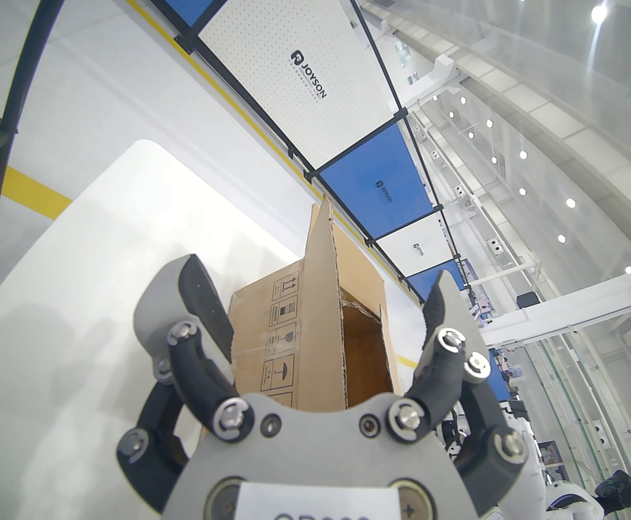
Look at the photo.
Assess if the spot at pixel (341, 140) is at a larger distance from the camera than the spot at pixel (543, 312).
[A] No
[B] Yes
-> [A] No
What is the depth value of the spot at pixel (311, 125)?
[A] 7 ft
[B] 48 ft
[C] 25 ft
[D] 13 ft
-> [A] 7 ft
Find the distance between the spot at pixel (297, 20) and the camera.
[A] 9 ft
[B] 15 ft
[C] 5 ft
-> [C] 5 ft
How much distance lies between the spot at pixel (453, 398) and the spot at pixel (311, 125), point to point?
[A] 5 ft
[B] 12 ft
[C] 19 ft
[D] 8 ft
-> [D] 8 ft
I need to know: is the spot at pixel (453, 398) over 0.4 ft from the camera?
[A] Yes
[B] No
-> [B] No
